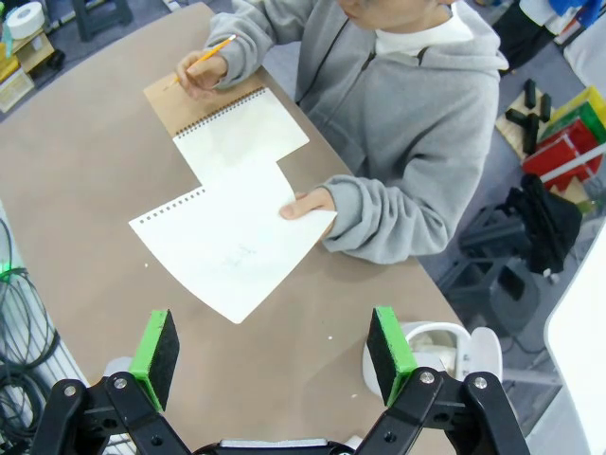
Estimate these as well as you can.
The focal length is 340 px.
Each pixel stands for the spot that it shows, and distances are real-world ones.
Going straight from point x=585, y=309 to point x=321, y=334 covers 71 cm.
Point x=430, y=113 lies at roughly 49 cm from the camera.
Between point x=26, y=89 and point x=177, y=53, the lens is nearest to point x=177, y=53.
The distance from the camera to point x=426, y=193 comes out to 54 cm.
Comparing point x=585, y=309 with point x=448, y=345, the nearer to the camera is point x=448, y=345.
Point x=321, y=334 has a depth from the camera of 55 cm.
